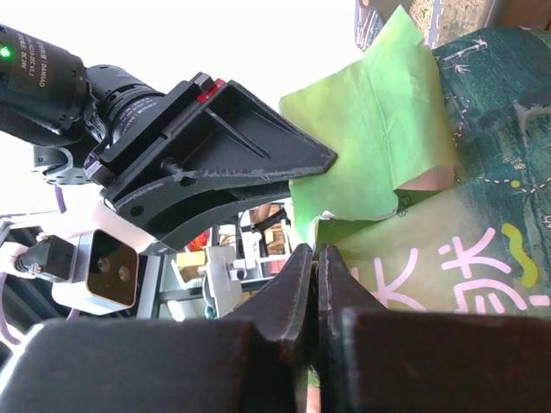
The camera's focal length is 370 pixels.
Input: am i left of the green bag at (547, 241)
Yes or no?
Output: yes
